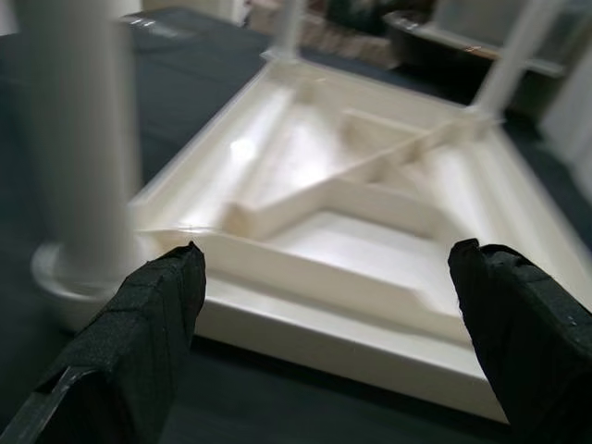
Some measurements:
Is it the surface at [100, 173] or the surface at [109, 335] that's farther from the camera?
the surface at [100, 173]
What's the additional depth of the surface at [315, 273] compared with the surface at [101, 72], in cm?
4.4 cm
Need depth of the surface at [166, 276] from the camera. I need it in cm.
8.1 cm
Could you check if the surface at [78, 67] is closer to the camera than 30 cm? Yes or no?
yes
what is distance of the surface at [99, 58] to the camera
I need it in cm.
13.2 cm
